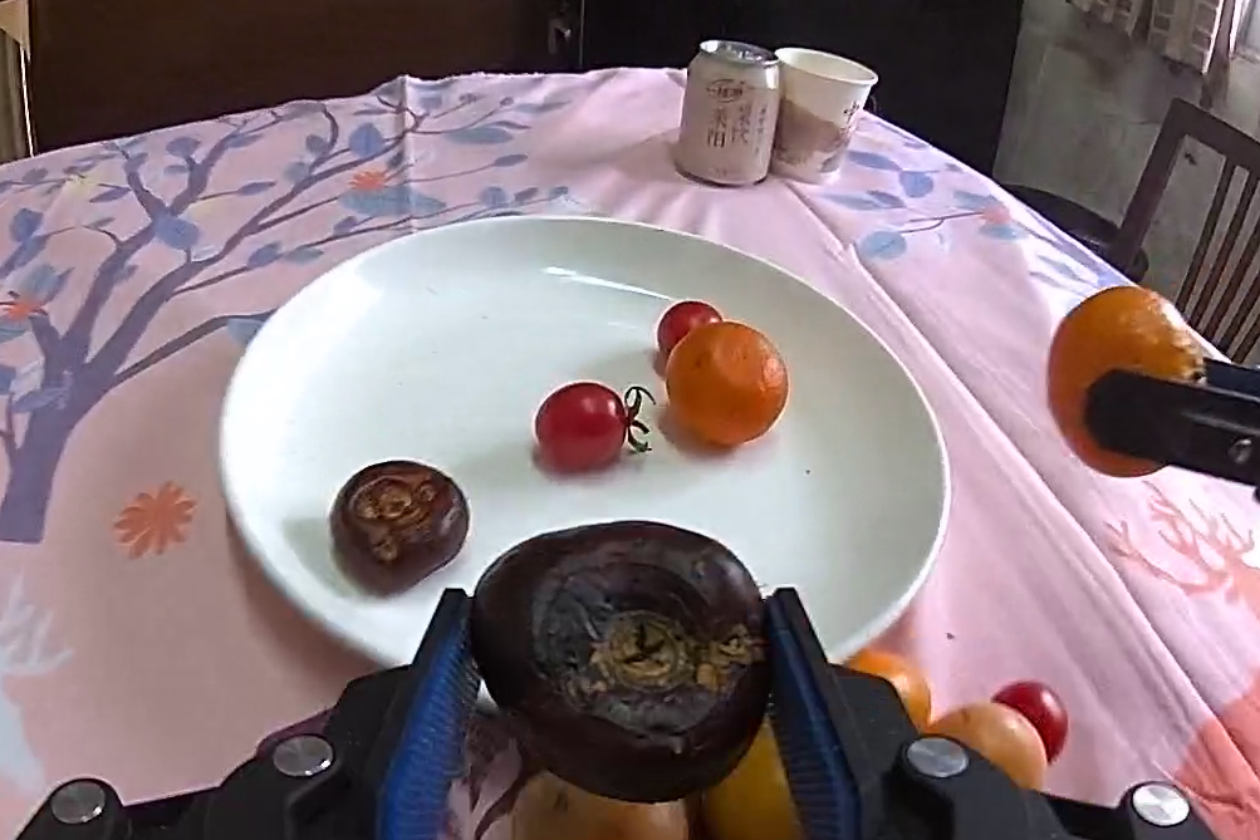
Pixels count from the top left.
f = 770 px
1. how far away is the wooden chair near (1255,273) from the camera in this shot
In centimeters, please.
70.4 centimeters, roughly.
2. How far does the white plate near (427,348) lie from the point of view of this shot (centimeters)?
Approximately 31.8 centimeters.
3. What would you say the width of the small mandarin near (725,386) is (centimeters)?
Just about 4.7 centimeters.
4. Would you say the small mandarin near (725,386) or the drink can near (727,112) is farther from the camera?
The drink can is further.
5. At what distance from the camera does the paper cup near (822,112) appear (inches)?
Its depth is about 19.0 inches.
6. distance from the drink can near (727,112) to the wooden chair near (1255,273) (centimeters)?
Roughly 75.8 centimeters in a straight line.
